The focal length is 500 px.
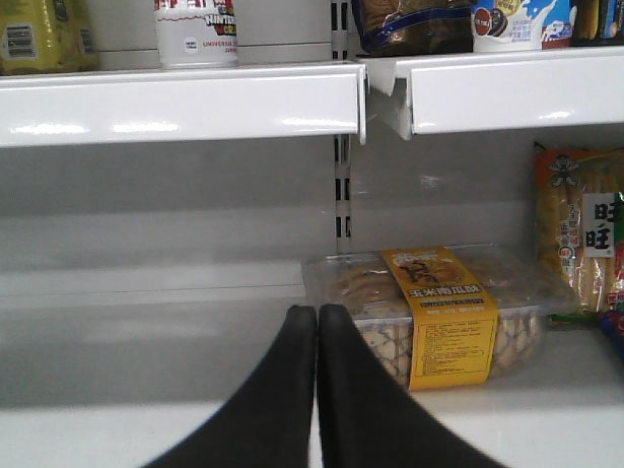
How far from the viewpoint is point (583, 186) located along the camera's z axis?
1.808 feet

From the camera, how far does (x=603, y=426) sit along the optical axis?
1.367 feet

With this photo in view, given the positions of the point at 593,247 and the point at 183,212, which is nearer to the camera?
the point at 593,247

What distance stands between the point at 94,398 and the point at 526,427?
0.387 meters

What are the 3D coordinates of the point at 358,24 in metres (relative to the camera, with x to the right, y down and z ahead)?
(0.044, -0.197, 0.469)

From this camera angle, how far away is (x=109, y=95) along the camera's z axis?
23.7cm

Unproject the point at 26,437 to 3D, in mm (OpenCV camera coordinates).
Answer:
(-245, 174, 445)

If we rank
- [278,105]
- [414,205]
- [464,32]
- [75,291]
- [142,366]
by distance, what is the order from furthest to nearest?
[75,291] → [414,205] → [142,366] → [464,32] → [278,105]

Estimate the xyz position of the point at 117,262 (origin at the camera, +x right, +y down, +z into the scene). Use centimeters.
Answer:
(-24.9, 3.6, 65.1)

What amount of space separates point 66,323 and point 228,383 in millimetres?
261

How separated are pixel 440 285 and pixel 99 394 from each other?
0.341 meters

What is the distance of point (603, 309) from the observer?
55.4cm

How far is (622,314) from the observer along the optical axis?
0.530 m

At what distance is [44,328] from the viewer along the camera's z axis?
24.64 inches

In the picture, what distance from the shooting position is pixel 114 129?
238mm

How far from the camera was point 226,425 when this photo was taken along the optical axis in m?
0.071

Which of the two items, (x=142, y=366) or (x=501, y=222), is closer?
(x=142, y=366)

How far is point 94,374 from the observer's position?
52.8 cm

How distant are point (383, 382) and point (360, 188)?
53.7cm

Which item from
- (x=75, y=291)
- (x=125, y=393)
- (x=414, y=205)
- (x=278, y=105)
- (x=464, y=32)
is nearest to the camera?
(x=278, y=105)

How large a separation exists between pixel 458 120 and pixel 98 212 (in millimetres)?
530

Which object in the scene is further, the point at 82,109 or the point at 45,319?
the point at 45,319

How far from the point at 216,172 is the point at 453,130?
17.10 inches
